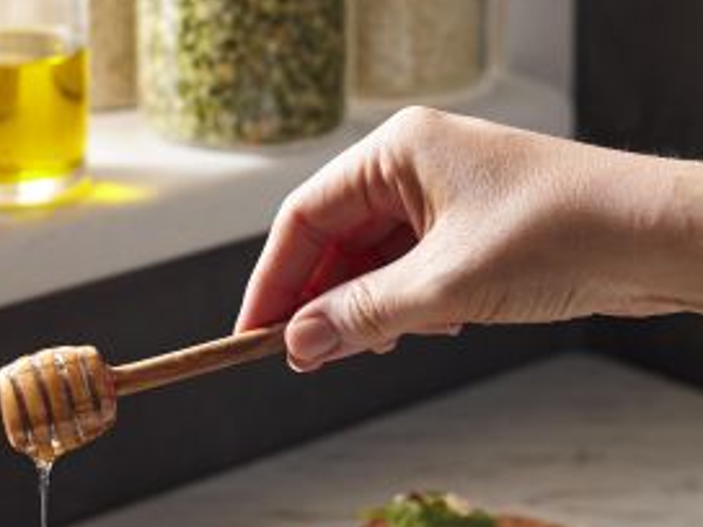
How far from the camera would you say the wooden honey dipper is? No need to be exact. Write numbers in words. One hundred twenty-eight centimetres.
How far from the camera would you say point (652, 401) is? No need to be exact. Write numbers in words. One hundred seventy-four centimetres.
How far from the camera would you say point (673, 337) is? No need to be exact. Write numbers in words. One hundred seventy-five centimetres.
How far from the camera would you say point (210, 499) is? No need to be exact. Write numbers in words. One hundred sixty-four centimetres.
